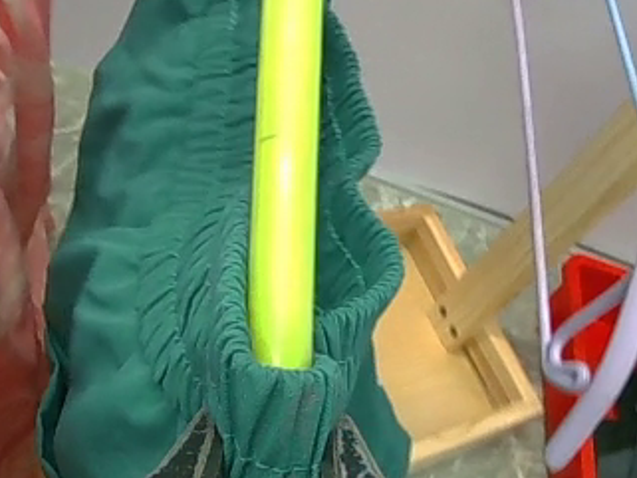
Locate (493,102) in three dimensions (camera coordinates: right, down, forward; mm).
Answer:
(171, -132, 783)

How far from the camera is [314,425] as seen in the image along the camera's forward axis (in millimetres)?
116

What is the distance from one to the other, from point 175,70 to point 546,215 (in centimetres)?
47.2

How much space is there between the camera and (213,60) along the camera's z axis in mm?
195

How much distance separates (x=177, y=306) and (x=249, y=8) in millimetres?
78

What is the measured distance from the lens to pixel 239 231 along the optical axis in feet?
0.45

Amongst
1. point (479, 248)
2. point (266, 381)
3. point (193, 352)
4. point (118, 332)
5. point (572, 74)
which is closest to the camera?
point (266, 381)

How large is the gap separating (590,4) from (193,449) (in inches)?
26.23

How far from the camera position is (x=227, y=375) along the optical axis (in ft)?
0.38

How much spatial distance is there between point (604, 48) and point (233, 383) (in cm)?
68.6

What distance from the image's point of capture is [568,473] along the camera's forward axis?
2.179ft

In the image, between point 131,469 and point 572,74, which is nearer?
point 131,469

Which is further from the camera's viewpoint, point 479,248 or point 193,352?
point 479,248

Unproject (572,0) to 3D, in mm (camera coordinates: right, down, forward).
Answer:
(217, -201, 689)

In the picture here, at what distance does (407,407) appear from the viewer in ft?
2.29

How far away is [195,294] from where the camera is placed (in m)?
0.15

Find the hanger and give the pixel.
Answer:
[286,114]

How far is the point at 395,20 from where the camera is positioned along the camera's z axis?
0.73 m
